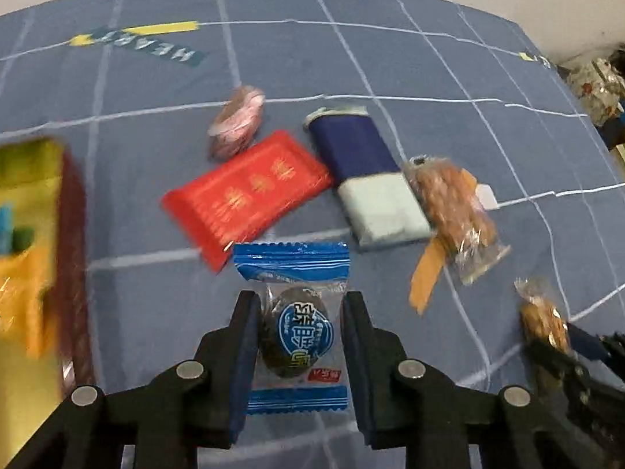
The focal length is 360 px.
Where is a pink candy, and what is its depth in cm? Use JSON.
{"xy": [236, 118], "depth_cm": 23.4}
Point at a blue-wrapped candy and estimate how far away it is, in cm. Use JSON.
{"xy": [296, 328], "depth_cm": 10.8}
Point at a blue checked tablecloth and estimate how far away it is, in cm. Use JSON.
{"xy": [419, 61], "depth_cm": 36.4}
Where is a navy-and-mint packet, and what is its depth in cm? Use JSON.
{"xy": [369, 183], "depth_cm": 24.3}
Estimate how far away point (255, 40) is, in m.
0.327
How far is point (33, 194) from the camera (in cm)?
20.6
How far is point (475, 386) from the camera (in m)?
0.204
